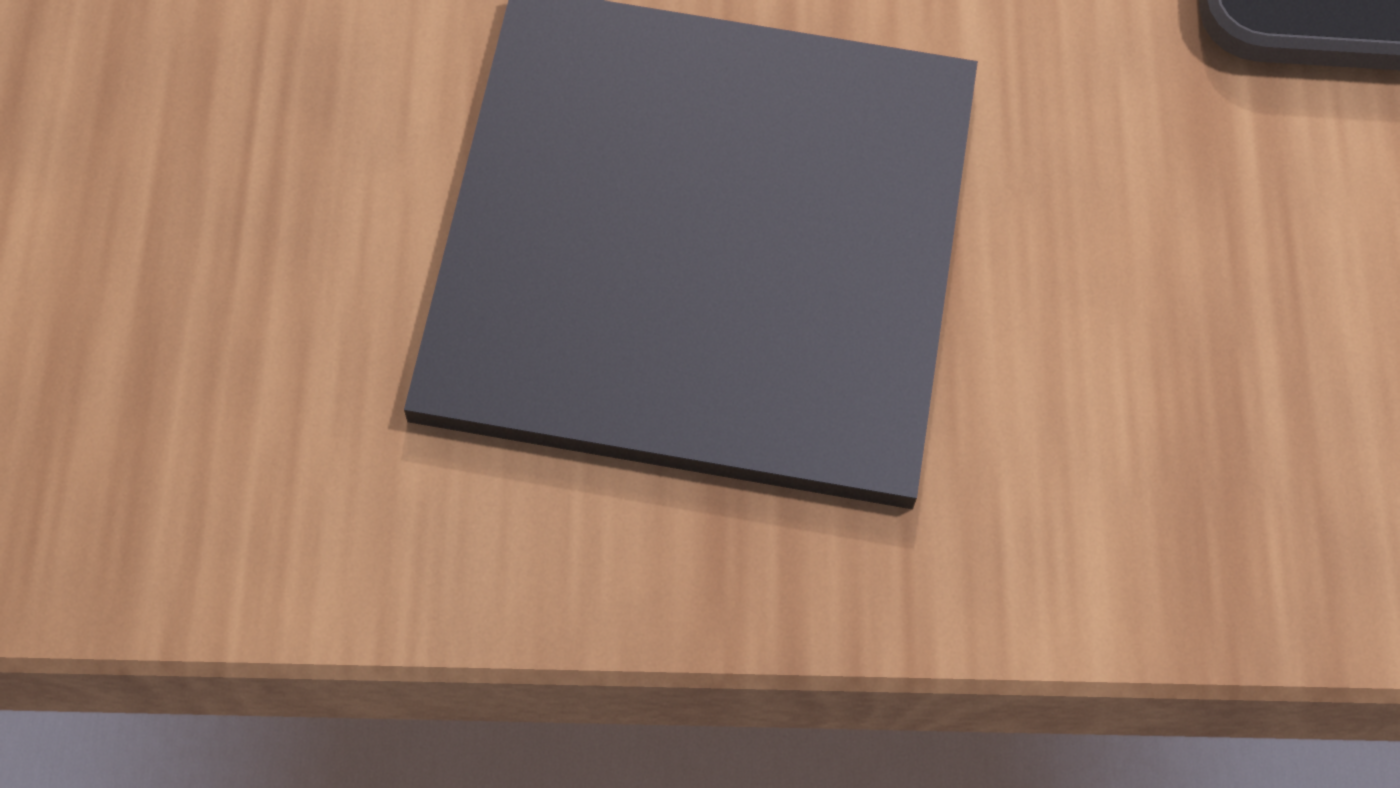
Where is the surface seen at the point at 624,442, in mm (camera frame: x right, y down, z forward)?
(-13, 8, 343)

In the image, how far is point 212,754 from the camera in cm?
119.3

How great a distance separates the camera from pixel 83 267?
0.359 meters

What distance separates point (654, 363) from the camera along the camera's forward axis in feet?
1.144

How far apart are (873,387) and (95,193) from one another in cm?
14.4

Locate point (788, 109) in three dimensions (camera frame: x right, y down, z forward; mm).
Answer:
(16, -52, 370)

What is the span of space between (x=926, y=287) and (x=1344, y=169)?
0.085 m

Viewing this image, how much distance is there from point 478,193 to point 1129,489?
12.5 cm

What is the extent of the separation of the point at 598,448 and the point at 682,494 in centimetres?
1.6

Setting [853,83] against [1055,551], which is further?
[853,83]

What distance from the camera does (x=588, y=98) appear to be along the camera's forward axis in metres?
0.370

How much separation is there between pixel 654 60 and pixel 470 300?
5.9 cm

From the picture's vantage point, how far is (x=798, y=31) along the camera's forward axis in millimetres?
384

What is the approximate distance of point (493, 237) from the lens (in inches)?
14.09

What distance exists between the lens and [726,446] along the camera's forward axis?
0.343 metres

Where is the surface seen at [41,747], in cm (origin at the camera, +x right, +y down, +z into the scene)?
(-38.8, 20.8, 119.2)

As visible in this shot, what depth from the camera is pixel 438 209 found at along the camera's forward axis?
1.201ft

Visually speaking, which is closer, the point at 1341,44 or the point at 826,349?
the point at 826,349

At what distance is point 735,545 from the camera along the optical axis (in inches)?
13.46

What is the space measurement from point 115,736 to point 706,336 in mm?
937
